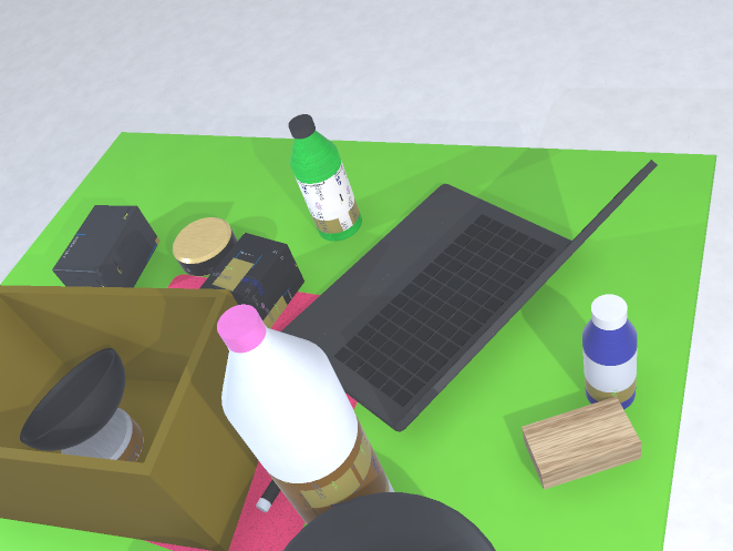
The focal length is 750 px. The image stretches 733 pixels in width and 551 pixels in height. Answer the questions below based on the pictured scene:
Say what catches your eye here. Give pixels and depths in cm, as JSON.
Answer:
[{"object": "laptop", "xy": [433, 297], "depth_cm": 87.4}, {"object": "can", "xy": [203, 245], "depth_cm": 100.4}, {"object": "bottle", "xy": [296, 416], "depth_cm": 53.7}, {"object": "bowl", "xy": [71, 398], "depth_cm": 86.5}]

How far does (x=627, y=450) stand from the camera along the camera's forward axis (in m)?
0.68

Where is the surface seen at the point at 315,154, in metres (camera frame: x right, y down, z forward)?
(-0.062, -0.144, 0.902)

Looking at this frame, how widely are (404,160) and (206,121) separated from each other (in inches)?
76.08

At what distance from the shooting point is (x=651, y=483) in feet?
2.24

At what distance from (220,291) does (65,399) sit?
0.888 feet

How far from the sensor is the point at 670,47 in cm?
243.6

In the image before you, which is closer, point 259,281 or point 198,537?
point 198,537

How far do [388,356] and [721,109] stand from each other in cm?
177.9

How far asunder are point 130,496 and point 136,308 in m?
0.20

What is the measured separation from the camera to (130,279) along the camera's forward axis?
3.374 feet

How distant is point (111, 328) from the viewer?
834 mm

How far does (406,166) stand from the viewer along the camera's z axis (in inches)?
41.73

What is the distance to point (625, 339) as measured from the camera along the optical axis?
664 mm

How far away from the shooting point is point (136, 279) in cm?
104.2

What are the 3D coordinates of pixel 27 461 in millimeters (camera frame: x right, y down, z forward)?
(-302, 166, 662)
